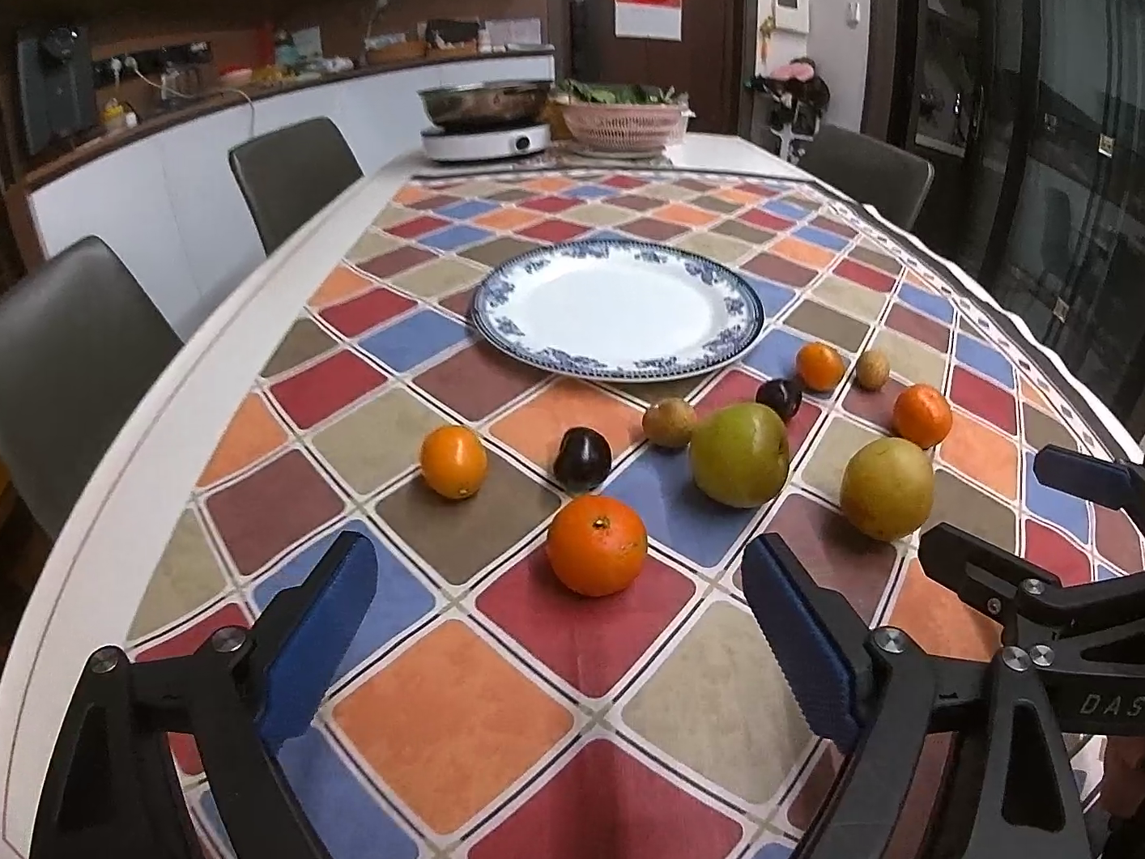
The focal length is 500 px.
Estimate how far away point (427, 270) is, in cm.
44.3
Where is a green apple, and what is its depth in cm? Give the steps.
Location: (738, 453)
Endpoints: (736, 403), (741, 508)
Apparent size = √((741 − 736)² + (508 − 403)²) = 105 px
Real size ≈ 4.6 cm
Distance = focal length × real size ÷ apparent size = 500 × 4.6 ÷ 105 = 21.9 cm
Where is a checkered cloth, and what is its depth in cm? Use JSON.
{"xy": [482, 709], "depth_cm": 15.4}
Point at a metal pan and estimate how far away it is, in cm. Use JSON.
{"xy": [485, 119], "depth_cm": 76.7}
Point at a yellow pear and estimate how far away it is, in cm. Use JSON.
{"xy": [885, 490], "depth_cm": 18.0}
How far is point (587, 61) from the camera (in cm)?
197.7
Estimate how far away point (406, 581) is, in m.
0.196
